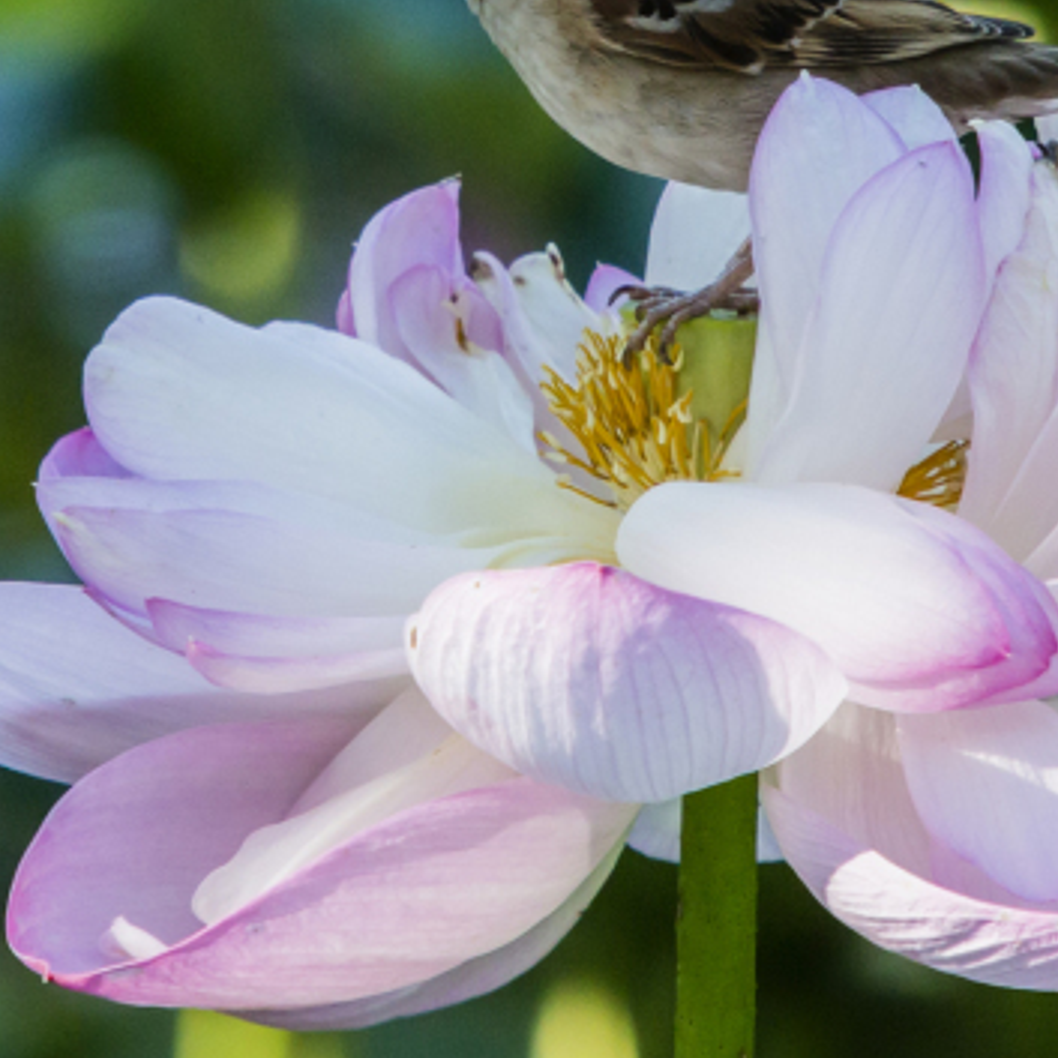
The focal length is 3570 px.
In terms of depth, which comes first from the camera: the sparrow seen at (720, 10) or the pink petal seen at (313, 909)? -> pink petal
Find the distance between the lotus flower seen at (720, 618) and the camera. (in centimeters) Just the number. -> 46.7
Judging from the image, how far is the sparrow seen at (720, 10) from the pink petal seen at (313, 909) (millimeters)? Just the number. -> 163
